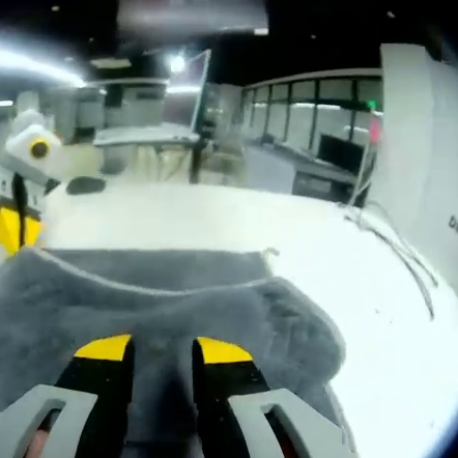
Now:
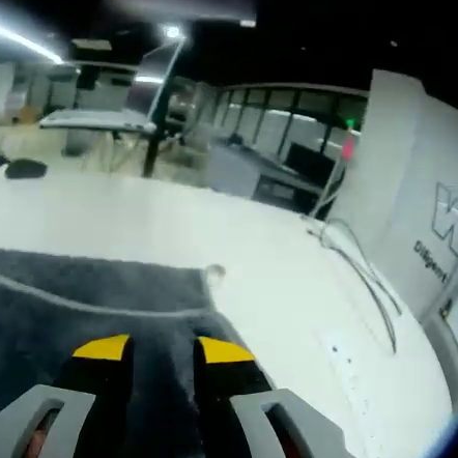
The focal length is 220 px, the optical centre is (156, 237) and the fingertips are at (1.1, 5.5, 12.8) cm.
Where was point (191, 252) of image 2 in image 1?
[246, 239]
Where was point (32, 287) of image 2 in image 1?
[114, 279]
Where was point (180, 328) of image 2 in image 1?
[252, 296]
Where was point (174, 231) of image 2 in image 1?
[231, 225]
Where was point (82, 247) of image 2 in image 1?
[155, 243]
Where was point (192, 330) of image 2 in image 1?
[262, 296]
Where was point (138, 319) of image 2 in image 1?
[216, 293]
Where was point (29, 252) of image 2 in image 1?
[110, 250]
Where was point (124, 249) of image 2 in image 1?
[192, 241]
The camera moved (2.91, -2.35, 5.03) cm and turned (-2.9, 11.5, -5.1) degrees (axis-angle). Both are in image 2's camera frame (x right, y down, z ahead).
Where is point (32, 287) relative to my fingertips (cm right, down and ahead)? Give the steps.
Match in image 1: (114, 279)
Lens distortion: too large to triangulate
Estimated depth: about 18.6 cm
Right of the camera: about -12.0 cm
Down from the camera: about 4.8 cm
From the fingertips = (right, down, depth) - fingertips = (-12.0, 4.8, 18.6) - (1.1, 5.5, 12.8) = (-13.1, -0.7, 5.8) cm
Between the fingers? no
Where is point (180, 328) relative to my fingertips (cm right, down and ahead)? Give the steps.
Match in image 1: (252, 296)
Lens distortion: large, but it has little effect on this depth
With the camera's turn undone = (252, 296) rotated by (2.9, -11.5, 5.1) degrees = (198, 287)
Disparity in y = 287 - 328 = -41 px
Pixels from centre = 287 - 237 = 50 px
Depth = (focal length * move down - pixels from centre * move ahead) / disparity = (220 * (-2.35) - 50 * 5.03) / (-41) = (-517 - 251.5) / (-41) = -768.5 / (-41) = 18.7 cm
Right of the camera: about 2.3 cm
Down from the camera: about 8.3 cm
From the fingertips = (right, down, depth) - fingertips = (2.3, 8.3, 18.7) - (1.1, 5.5, 12.8) = (1.2, 2.8, 5.9) cm
Between the fingers? no
